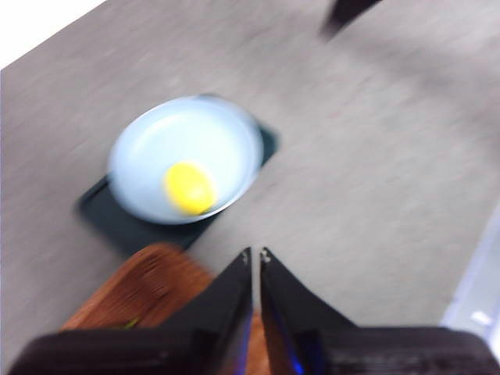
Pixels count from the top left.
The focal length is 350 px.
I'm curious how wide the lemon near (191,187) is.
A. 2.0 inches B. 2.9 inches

B. 2.9 inches

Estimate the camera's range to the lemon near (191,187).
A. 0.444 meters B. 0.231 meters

A. 0.444 meters

